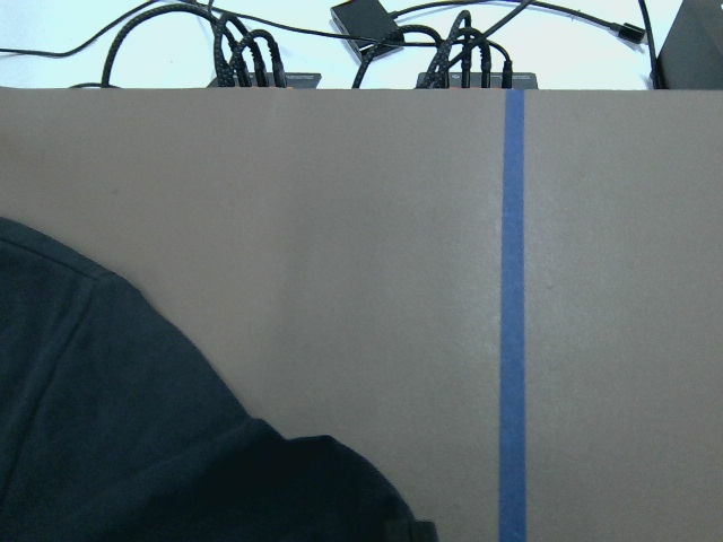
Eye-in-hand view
Operator: Give the 3D distance separating the surface at 153,52 and the surface at 311,438. Report lengths in inches. A rough figure will do. Return JSON.
Robot: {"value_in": 18}
Operator: Please tell me the depth of the surface at 324,500 as seen from the camera. Report lengths in inches. A rough figure will do. Return JSON.
Robot: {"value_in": 8}
Operator: camera distance: the surface at 57,80 less than the surface at 98,143? Return JSON.
Robot: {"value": false}
